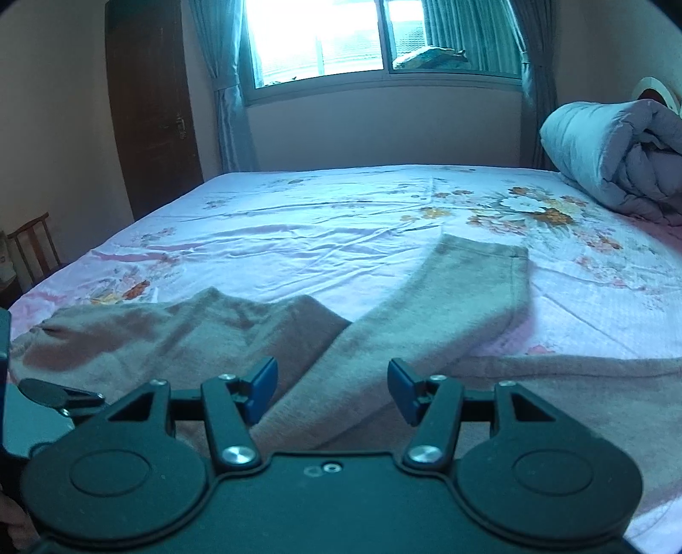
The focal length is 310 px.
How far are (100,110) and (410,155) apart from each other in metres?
2.328

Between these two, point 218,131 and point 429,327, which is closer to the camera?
point 429,327

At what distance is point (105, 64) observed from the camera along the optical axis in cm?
155.3

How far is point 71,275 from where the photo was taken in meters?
0.590

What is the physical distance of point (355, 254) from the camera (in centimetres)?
48.6

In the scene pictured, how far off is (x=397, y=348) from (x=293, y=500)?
0.217m

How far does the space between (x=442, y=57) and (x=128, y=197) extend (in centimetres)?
253.0

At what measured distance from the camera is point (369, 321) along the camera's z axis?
30.5 cm

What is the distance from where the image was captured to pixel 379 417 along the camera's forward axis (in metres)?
0.222

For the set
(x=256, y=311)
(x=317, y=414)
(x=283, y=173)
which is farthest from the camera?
(x=283, y=173)

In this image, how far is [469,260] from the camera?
0.414m

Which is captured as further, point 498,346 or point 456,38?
point 456,38

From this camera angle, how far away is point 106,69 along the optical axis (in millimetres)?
1585

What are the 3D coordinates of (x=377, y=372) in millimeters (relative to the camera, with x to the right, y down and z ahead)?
(34, 64, 236)

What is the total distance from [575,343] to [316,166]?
1652 mm

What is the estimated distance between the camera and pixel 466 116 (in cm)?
136.8

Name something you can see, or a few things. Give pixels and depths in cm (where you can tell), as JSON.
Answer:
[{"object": "window", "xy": [375, 39]}, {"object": "bed", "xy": [342, 220], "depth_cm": 62.9}, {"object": "dark wooden door", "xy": [149, 111], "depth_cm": 173.7}, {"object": "chair", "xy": [30, 250]}, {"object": "rolled grey duvet", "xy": [618, 158]}]

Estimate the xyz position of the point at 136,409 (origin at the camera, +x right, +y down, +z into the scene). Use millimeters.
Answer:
(-55, 34, 73)
